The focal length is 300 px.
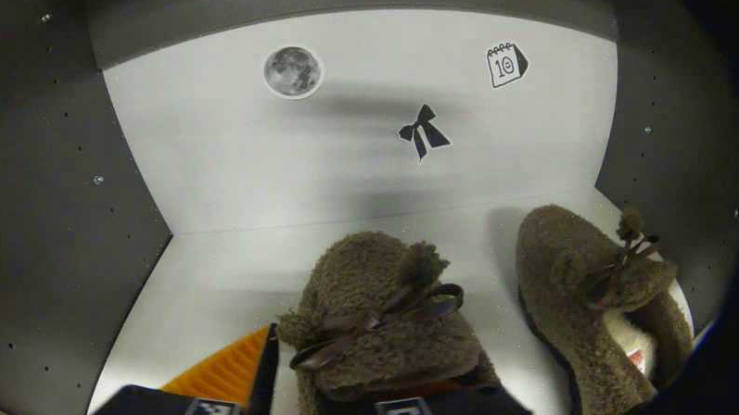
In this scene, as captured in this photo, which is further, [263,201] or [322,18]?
[263,201]

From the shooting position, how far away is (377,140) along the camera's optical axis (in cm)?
21.7

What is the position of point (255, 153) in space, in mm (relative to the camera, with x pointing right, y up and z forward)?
(-84, 46, 206)

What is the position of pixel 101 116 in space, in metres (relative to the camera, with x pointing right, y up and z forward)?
(-0.191, 0.077, 0.140)

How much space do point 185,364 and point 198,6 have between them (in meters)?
0.269

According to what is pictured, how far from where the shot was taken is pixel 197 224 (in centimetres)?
23.7

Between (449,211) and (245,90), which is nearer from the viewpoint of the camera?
(245,90)

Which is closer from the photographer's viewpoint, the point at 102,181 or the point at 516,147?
the point at 102,181

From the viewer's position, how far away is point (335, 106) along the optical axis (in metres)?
0.196

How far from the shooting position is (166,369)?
13.3cm

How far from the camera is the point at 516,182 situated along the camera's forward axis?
0.261 metres

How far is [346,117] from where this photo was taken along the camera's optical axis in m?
0.202

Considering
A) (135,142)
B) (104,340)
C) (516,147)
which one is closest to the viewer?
(104,340)

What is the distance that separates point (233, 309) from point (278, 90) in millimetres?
180

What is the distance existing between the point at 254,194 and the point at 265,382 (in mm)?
175

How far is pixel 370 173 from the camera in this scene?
0.234 meters

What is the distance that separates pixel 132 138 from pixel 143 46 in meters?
0.087

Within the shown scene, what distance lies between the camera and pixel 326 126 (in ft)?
0.668

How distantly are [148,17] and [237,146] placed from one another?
13.4cm

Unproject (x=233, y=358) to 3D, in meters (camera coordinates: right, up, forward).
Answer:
(-0.051, -0.071, 0.096)

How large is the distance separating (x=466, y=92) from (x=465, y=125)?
3.0 centimetres

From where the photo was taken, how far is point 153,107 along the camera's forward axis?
16.4 cm

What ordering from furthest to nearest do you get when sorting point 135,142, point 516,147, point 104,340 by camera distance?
point 516,147 > point 135,142 > point 104,340
